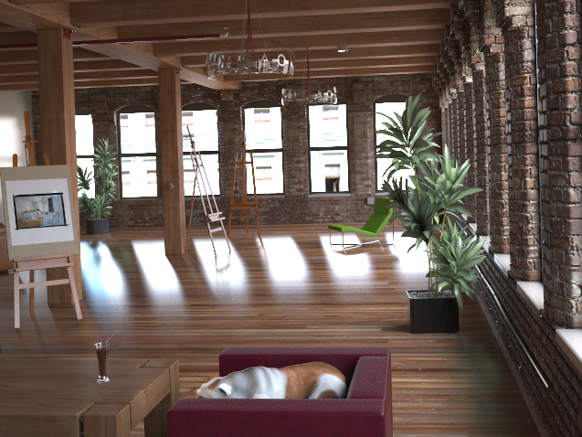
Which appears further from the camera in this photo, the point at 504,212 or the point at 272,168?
the point at 272,168

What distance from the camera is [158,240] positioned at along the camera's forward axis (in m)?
15.9

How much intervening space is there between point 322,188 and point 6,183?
10.6 m

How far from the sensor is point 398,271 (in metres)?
10.7

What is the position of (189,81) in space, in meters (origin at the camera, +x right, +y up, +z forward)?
(-2.05, 2.76, 16.25)

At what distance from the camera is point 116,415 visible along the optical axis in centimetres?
339

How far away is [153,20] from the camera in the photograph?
29.1 feet

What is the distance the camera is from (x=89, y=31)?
31.0 feet

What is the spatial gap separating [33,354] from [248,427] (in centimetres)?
418

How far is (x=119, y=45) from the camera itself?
34.2ft

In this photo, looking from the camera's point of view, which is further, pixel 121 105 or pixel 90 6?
pixel 121 105

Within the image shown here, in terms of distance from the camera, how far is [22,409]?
352 centimetres

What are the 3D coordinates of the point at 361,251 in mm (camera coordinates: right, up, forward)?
(1129, -530, 13002)

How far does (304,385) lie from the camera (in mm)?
3755

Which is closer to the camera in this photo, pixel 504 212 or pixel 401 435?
pixel 401 435

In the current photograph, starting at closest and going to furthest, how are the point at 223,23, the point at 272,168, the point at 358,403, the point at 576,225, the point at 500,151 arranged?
the point at 358,403
the point at 576,225
the point at 500,151
the point at 223,23
the point at 272,168

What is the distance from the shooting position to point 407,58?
14.2m

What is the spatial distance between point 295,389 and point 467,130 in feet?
22.0

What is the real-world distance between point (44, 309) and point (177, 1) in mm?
3653

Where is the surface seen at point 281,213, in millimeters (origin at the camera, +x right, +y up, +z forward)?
(-202, 118, 18139)

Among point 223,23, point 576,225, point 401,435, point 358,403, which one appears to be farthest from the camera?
point 223,23

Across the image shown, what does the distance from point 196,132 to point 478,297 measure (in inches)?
436

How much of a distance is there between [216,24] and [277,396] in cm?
732
